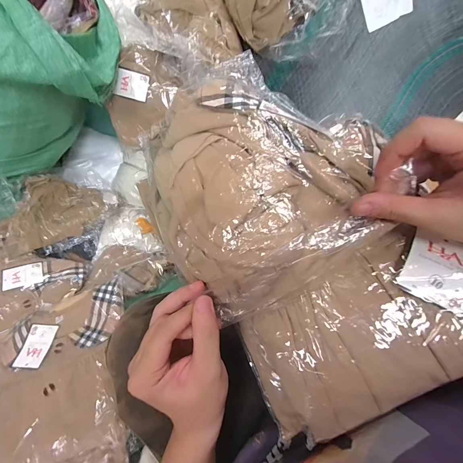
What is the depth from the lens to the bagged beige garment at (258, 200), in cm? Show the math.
Edge pixels: (210, 79), (305, 287)
True size across the line of sight ≈ 22.4 cm
Size in the image = √((305 - 210)² + (287 - 79)²) = 229 px
Focal length ≈ 280 px
Depth = focal length × true size / size in the image = 280 × 22.4 / 229 = 27.4 cm
